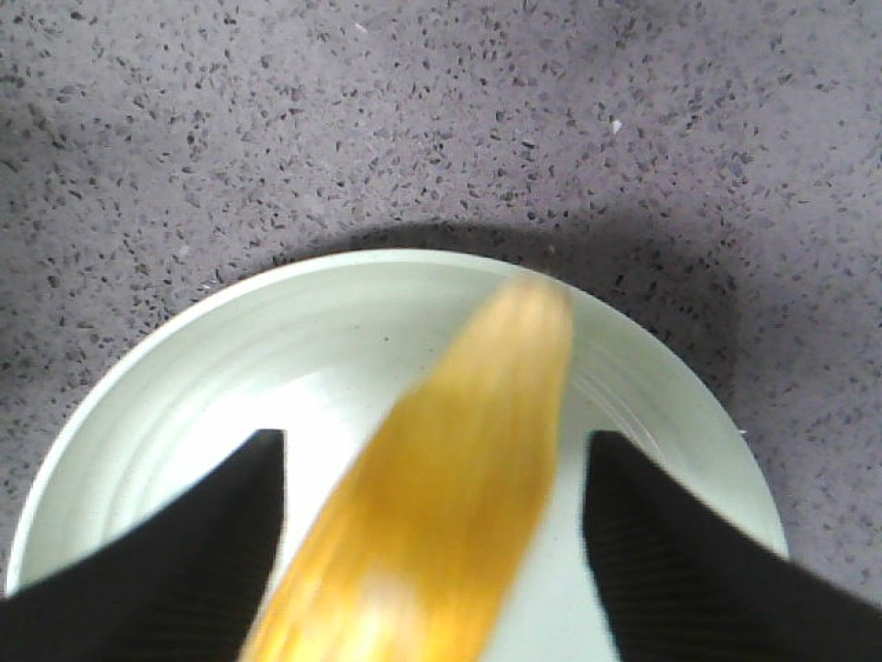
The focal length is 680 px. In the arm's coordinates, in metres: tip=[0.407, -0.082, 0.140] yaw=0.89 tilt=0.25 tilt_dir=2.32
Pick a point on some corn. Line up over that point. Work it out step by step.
Corn: at (400, 575)
Going straight down, the gripper lands at: (438, 460)
Error right in the image ≈ -0.007 m
Error up in the image ≈ -0.021 m
Image right, in the arm's axes = (cos(yaw), sin(yaw)) = (cos(0.89), sin(0.89)) = (0.629, 0.777)
Image up, in the arm's axes = (-sin(yaw), cos(yaw)) = (-0.777, 0.629)
Move = error right * image right + error up * image up = -0.007 * (0.629, 0.777) + (-0.021) * (-0.777, 0.629) = (0.012, -0.019) m
New position = tip + move = (0.407, -0.082) + (0.012, -0.019) = (0.419, -0.101) m
Distance to move = sqrt(0.012^2 + (-0.019)^2) = 0.022 m
Lined up before the move (within 0.02 m)? 0.022 >= 0.02, so no
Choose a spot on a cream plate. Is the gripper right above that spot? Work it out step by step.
Cream plate: at (308, 348)
Going straight down, the gripper lands at: (438, 460)
Error right in the image ≈ -0.031 m
Error up in the image ≈ 0.014 m
Image right, in the arm's axes = (cos(yaw), sin(yaw)) = (cos(0.89), sin(0.89)) = (0.629, 0.777)
Image up, in the arm's axes = (-sin(yaw), cos(yaw)) = (-0.777, 0.629)
Move = error right * image right + error up * image up = -0.031 * (0.629, 0.777) + 0.014 * (-0.777, 0.629) = (-0.030, -0.015) m
New position = tip + move = (0.407, -0.082) + (-0.030, -0.015) = (0.377, -0.097) m
Distance to move = sqrt((-0.030)^2 + (-0.015)^2) = 0.034 m
Lined up (within 0.02 m)? 0.034 >= 0.02, so no
